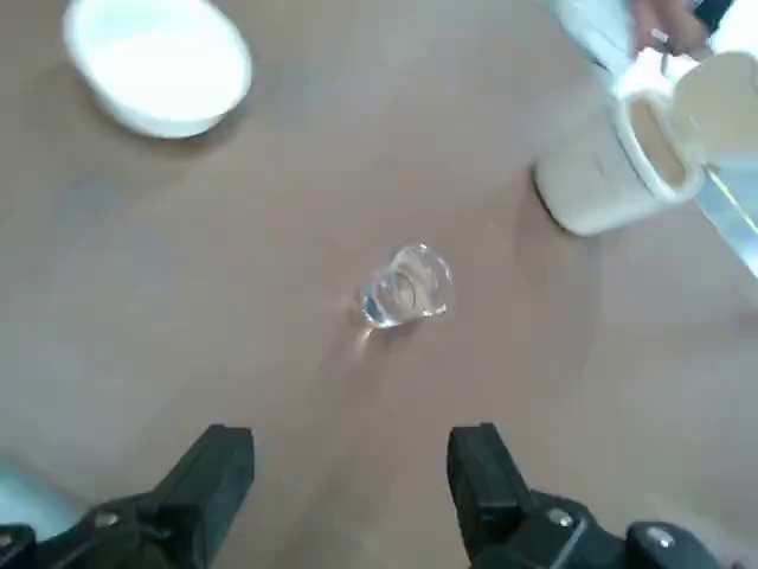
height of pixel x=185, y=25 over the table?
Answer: 2.9 cm
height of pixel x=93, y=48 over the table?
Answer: 2.9 cm
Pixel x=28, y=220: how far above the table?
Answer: 0.0 cm
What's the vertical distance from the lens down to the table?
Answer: 36.1 cm
